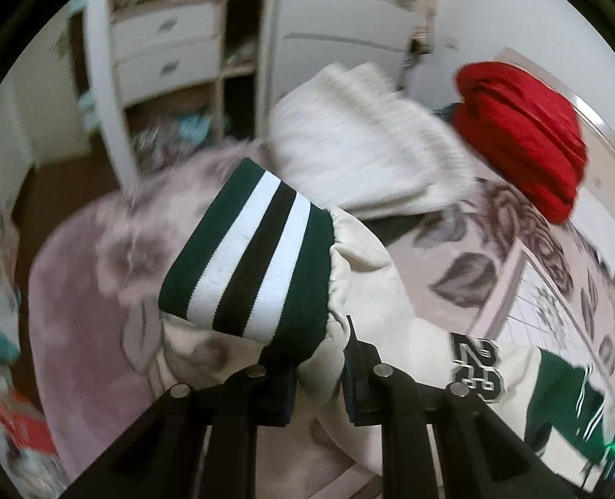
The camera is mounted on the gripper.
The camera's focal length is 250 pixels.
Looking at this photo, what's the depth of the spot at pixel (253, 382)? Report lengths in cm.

6.8 centimeters

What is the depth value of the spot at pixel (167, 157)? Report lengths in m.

0.946 meters

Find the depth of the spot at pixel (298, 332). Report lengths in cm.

8.6 centimeters

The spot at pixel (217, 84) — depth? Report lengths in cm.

86.1 centimeters

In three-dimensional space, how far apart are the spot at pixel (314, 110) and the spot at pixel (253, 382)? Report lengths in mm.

421 millimeters

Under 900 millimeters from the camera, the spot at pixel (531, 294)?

yes

